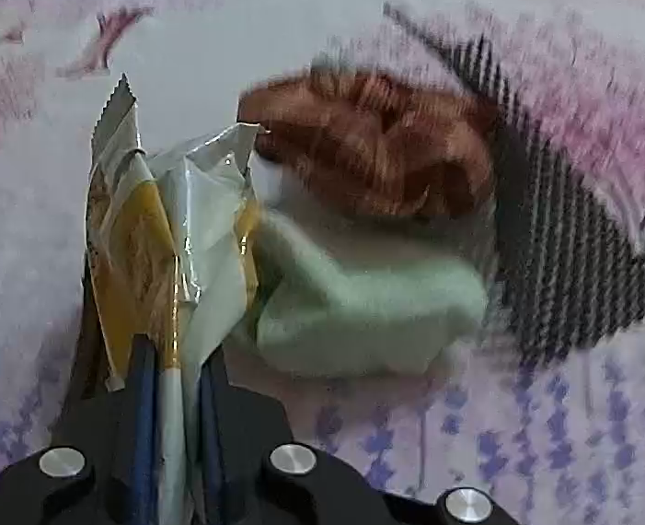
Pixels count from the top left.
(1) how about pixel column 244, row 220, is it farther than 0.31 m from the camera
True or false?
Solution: False.
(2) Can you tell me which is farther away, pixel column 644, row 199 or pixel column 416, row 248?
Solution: pixel column 644, row 199
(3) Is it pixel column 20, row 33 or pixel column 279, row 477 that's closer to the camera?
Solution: pixel column 279, row 477
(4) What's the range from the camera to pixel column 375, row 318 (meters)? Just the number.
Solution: 0.156
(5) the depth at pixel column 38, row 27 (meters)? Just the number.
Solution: 0.375
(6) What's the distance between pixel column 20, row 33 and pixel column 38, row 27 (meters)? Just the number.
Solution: 0.015
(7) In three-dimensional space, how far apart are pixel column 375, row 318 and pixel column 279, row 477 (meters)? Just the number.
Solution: 0.086
